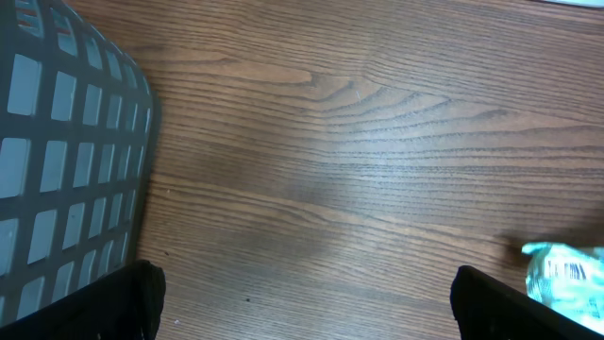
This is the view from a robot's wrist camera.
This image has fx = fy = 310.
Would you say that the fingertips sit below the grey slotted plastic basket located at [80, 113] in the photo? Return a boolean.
True.

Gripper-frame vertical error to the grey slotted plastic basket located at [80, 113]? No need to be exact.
Shift 3 cm up.

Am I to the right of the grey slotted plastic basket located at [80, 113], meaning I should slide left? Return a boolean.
True

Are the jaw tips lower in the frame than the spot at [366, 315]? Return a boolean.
False.

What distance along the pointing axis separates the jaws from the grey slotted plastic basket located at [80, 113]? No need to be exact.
Looks like 9 cm.

